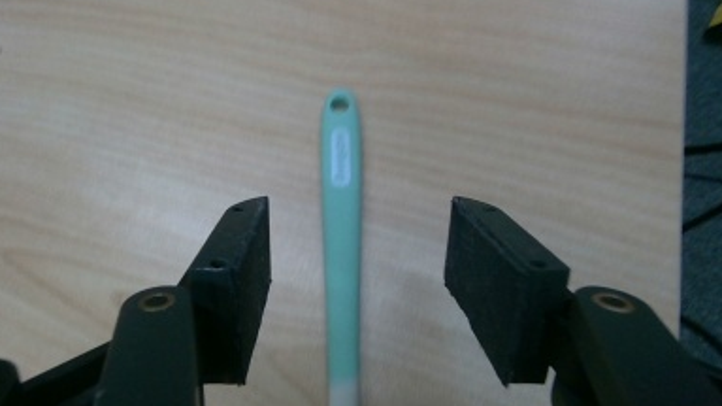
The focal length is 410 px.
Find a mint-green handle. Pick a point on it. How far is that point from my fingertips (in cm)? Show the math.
Where the fingertips would meet: at (357, 225), depth ~ 11.2 cm
Mint-green handle: at (342, 135), depth ~ 15.6 cm
Ahead = object depth - fingertip depth = 15.6 - 11.2 = 4.4 cm
Right of the fingertips ~ -0.2 cm
Down from the fingertips ~ -3.2 cm
Distance = sqrt(ahead**2 + right**2 + down**2) = sqrt(4.4**2 + (-0.2)**2 + (-3.2)**2) = 5.4 cm
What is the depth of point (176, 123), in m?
0.17
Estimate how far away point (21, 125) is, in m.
0.18
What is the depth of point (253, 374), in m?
0.13
